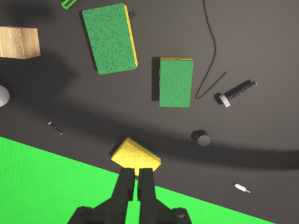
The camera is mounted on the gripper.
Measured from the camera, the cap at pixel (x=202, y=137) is 17.0 inches away.
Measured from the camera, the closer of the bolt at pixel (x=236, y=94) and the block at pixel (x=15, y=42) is the block.
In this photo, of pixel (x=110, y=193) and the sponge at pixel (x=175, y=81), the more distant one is pixel (x=110, y=193).
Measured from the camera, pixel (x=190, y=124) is 17.6 inches away.
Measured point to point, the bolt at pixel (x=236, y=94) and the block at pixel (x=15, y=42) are 16.9 inches apart.
